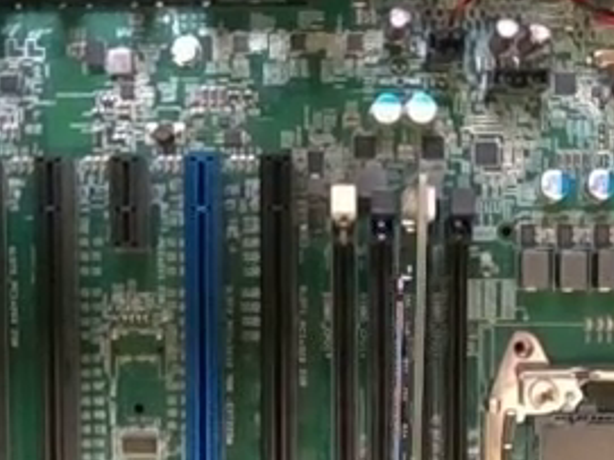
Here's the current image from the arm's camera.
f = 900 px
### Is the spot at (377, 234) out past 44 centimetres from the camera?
No.

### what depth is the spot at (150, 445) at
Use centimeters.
24.9

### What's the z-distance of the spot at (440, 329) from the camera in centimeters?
24.5

